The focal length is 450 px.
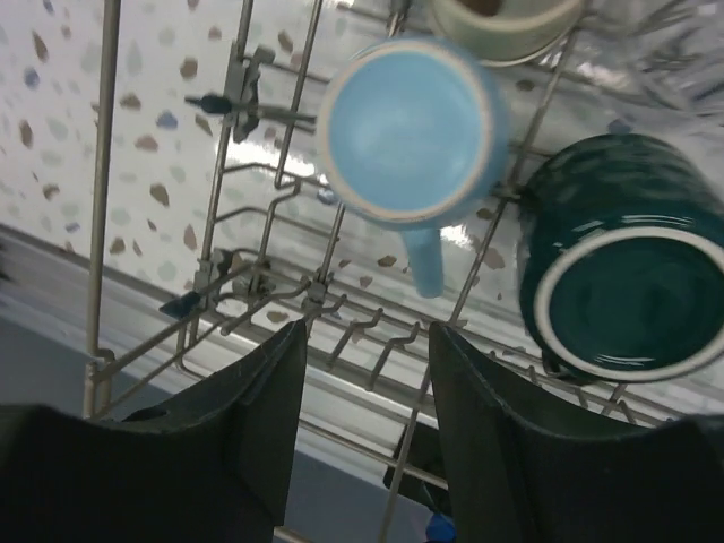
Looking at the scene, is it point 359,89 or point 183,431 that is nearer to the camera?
point 183,431

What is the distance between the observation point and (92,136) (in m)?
0.345

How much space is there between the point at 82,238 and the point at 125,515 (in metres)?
0.407

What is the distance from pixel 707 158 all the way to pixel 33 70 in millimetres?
468

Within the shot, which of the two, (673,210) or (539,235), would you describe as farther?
(539,235)

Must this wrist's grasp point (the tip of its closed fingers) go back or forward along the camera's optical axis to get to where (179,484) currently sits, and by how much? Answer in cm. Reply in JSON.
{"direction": "back", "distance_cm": 9.4}

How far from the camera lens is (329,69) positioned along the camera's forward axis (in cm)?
28.4

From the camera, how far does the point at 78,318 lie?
0.410m

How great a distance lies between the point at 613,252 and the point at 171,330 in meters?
0.218

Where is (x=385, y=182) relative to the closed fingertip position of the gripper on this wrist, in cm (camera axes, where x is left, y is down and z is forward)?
(-0.6, -5.0, 0.0)

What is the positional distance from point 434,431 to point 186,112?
30.4cm

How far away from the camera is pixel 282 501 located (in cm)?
11.0

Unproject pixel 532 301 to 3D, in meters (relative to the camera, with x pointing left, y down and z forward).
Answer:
(-0.064, 0.009, 0.176)

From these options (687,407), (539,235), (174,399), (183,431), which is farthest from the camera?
(687,407)

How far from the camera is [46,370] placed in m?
0.448

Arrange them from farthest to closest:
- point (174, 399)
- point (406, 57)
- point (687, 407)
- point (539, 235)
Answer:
point (687, 407), point (539, 235), point (406, 57), point (174, 399)

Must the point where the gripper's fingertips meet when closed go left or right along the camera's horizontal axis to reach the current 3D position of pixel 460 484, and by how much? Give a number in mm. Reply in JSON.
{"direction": "right", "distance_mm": 21}

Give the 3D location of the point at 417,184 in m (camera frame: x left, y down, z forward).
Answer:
(-0.016, -0.031, 0.148)

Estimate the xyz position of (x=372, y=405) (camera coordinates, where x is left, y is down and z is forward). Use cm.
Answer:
(-0.1, 10.3, 36.1)

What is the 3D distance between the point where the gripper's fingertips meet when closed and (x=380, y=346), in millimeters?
196

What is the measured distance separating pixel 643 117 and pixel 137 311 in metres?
0.403

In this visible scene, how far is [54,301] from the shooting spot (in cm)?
41.0

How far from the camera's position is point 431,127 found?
5.58 inches

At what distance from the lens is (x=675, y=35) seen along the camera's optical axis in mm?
153

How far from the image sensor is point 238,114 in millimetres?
224

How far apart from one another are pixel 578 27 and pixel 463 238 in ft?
0.439

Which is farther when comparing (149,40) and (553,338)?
(149,40)
